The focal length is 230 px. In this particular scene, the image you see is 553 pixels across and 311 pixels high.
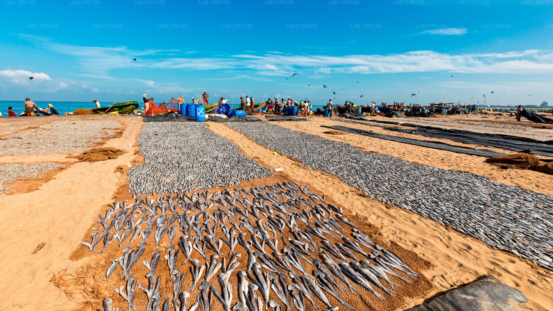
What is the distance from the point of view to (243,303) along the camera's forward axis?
294cm

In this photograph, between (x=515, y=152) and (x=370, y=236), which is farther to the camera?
(x=515, y=152)

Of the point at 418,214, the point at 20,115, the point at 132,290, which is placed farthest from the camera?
the point at 20,115

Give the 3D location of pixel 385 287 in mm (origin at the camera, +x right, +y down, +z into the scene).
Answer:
(1584, 1918, 3309)

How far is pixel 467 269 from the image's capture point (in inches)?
145

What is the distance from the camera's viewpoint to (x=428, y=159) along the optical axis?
10453mm

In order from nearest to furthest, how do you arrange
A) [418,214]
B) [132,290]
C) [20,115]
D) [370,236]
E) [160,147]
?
[132,290]
[370,236]
[418,214]
[160,147]
[20,115]

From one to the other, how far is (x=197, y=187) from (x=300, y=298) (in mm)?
4564

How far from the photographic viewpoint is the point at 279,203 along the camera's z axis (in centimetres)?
583

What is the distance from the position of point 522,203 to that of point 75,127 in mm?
24368

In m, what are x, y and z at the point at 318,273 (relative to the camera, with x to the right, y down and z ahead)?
(0.63, 1.79, 3.44)

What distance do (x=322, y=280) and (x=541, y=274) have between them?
134 inches

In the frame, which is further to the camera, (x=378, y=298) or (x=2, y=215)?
(x=2, y=215)

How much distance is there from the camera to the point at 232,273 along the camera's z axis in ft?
11.4

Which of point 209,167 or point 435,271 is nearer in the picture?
point 435,271

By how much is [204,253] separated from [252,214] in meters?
1.56

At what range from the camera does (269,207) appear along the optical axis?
5535mm

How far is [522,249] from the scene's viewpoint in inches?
158

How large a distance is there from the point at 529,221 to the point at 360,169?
4.48 meters

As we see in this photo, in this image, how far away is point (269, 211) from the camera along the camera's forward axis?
538 centimetres

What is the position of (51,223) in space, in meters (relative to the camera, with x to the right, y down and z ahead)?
(-4.82, 1.45, 4.86)

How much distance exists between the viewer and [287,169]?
8.81 meters

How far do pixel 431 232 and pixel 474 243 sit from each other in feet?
2.19
